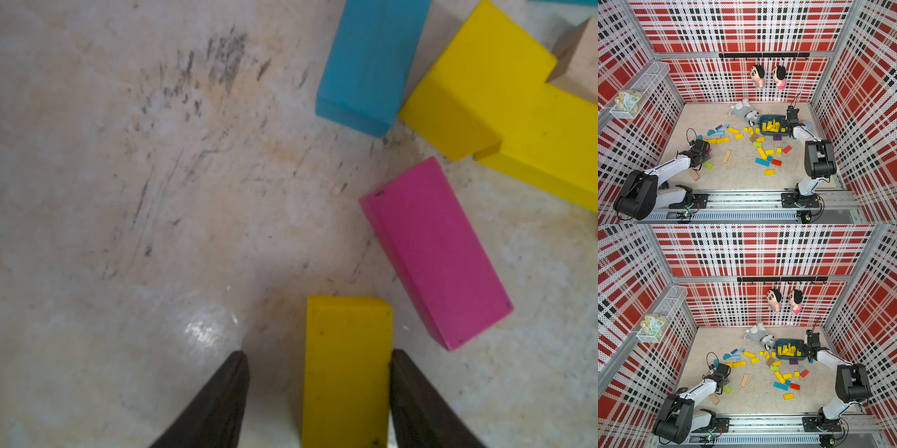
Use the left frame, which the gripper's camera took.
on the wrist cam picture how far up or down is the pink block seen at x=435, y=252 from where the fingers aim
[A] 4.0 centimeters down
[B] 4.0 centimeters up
B

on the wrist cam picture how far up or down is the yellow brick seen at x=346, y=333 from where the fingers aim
1.8 centimeters up.

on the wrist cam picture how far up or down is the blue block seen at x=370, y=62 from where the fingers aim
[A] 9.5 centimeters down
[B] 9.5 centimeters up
B

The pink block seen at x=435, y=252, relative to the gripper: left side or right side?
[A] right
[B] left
A

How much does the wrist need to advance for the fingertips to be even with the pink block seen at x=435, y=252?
1.1 centimeters.

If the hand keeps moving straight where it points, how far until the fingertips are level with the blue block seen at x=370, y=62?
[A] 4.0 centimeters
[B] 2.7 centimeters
A

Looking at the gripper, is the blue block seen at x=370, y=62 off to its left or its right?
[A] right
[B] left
A

